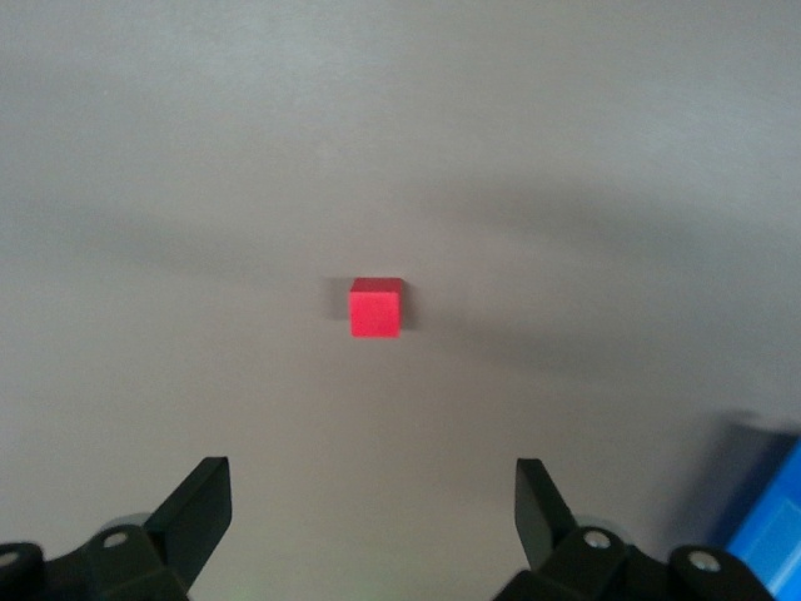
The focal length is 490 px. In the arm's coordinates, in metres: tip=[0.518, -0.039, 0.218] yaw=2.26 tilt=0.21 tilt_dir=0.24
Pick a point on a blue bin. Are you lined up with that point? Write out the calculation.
Blue bin: pixel (770, 526)
Going straight down, the gripper lands at: (415, 310)
Error right in the picture ≈ 0.271 m
Error up in the picture ≈ -0.162 m
Picture right, in the arm's axes = (cos(yaw), sin(yaw)) = (cos(2.26), sin(2.26)) = (-0.636, 0.772)
Picture up, in the arm's axes = (-sin(yaw), cos(yaw)) = (-0.772, -0.636)
Move = error right · picture right + error up · picture up = 0.271 · (-0.636, 0.772) + (-0.162) · (-0.772, -0.636) = (-0.047, 0.312) m
New position = tip + move = (0.518, -0.039) + (-0.047, 0.312) = (0.471, 0.273) m
Distance to move = √((-0.047)² + 0.312²) = 0.316 m
Lined up (within 0.02 m)? 0.316 ≥ 0.02, so no
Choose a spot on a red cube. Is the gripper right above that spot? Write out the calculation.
Red cube: pixel (376, 308)
Going straight down, the gripper lands at: (415, 310)
Error right in the picture ≈ -0.026 m
Error up in the picture ≈ 0.011 m
Picture right, in the arm's axes = (cos(yaw), sin(yaw)) = (cos(2.26), sin(2.26)) = (-0.636, 0.772)
Picture up, in the arm's axes = (-sin(yaw), cos(yaw)) = (-0.772, -0.636)
Move = error right · picture right + error up · picture up = -0.026 · (-0.636, 0.772) + 0.011 · (-0.772, -0.636) = (0.008, -0.027) m
New position = tip + move = (0.518, -0.039) + (0.008, -0.027) = (0.526, -0.066) m
Distance to move = √(0.008² + (-0.027)²) = 0.028 m
Lined up (within 0.02 m)? 0.028 ≥ 0.02, so no
